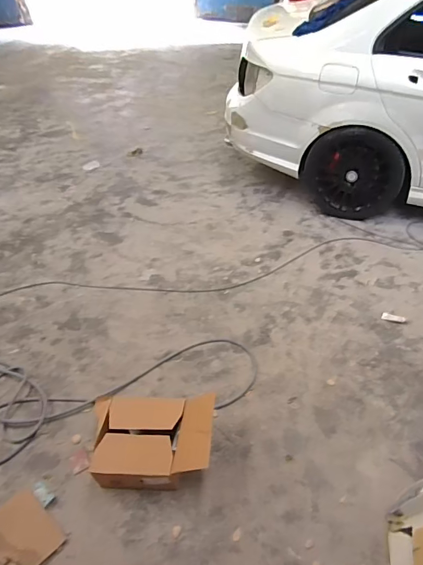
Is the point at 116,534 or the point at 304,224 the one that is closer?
the point at 116,534

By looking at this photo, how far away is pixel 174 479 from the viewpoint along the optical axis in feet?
5.089

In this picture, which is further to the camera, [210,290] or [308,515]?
[210,290]

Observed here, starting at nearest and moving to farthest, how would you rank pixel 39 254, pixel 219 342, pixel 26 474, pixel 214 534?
pixel 214 534
pixel 26 474
pixel 219 342
pixel 39 254

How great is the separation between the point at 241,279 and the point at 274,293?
0.227m

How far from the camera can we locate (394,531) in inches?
28.99

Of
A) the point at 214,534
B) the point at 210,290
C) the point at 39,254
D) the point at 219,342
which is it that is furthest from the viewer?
the point at 39,254

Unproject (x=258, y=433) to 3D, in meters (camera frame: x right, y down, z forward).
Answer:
(0.204, 0.646, 1.681)

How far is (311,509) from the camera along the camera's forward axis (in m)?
1.442

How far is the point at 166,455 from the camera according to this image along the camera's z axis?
155.3 centimetres

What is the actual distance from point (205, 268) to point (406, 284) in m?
1.177

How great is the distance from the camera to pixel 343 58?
2.336 m

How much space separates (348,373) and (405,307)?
21.18 inches

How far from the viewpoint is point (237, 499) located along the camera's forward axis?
149.0 cm

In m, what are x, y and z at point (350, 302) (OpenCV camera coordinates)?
(0.768, 0.112, 2.187)

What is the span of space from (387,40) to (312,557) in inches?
97.32

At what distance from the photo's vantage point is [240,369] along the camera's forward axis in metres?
1.936

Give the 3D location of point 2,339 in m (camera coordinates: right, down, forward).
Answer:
(-1.088, 0.308, 2.210)

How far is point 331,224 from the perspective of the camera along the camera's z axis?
8.866 ft

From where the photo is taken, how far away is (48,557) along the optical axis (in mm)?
1430

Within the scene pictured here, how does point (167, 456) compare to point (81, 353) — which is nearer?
point (167, 456)

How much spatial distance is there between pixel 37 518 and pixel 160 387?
70.2 centimetres

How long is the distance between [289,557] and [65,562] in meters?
0.802
